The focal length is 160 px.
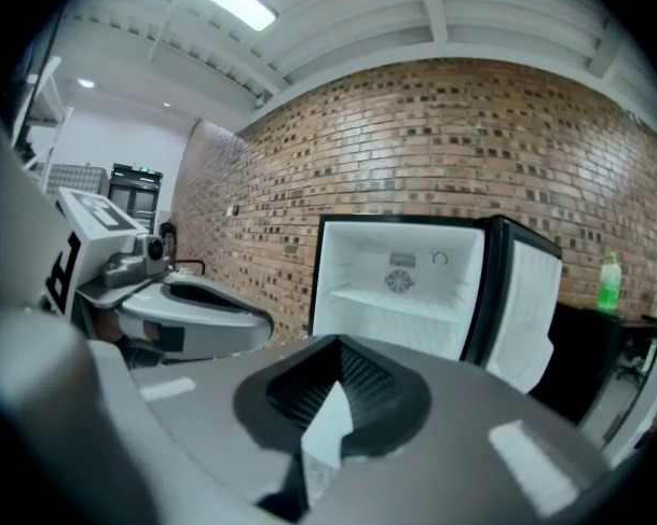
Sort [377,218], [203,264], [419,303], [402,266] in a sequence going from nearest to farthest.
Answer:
[377,218] → [419,303] → [402,266] → [203,264]

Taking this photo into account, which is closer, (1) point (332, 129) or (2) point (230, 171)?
(1) point (332, 129)

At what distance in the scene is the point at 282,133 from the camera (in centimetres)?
114.7

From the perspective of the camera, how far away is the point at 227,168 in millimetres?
1719

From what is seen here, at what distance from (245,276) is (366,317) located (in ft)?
3.899

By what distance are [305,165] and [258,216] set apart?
57.5 cm

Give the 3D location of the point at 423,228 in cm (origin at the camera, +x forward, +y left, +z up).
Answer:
(30.8, -20.0, 7.3)

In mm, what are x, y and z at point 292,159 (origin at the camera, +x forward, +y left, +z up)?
(1061, 267, 756)

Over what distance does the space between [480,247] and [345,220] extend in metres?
0.313

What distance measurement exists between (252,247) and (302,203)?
616 mm

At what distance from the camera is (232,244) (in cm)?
152.4

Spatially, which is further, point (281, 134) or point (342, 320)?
point (281, 134)

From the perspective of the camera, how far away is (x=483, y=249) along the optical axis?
24.0cm

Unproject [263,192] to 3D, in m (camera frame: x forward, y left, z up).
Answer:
(1.240, 0.539, 0.576)

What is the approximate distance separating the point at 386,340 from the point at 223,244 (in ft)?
5.992

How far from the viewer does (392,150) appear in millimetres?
689

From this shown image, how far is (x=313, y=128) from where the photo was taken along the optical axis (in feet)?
3.153

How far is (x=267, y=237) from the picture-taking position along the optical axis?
3.942ft

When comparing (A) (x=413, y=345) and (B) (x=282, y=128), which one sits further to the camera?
(B) (x=282, y=128)

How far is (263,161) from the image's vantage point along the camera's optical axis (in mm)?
1263

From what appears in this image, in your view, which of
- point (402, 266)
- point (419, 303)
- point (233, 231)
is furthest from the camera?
point (233, 231)

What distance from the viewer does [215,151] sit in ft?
6.859

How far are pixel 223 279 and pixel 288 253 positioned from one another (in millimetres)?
1088
